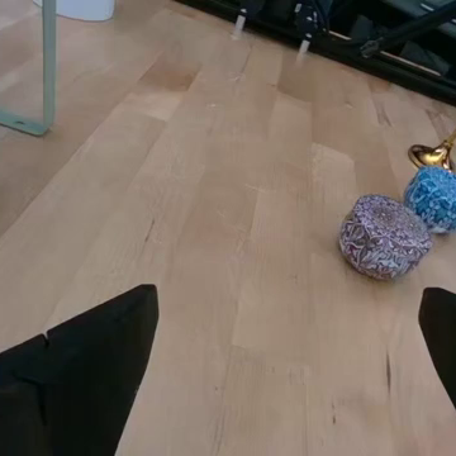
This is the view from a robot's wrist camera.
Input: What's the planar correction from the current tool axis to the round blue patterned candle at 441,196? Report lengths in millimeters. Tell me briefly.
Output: Go 161 millimeters right and 40 millimeters down.
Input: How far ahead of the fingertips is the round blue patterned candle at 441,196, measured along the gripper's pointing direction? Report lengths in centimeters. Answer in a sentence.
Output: Along the tool axis, the round blue patterned candle at 441,196 sits beyond the tool tip by 26 centimeters.
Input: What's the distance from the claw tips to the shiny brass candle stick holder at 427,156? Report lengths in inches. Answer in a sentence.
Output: The shiny brass candle stick holder at 427,156 is located 18 inches from the end effector's fingertips.
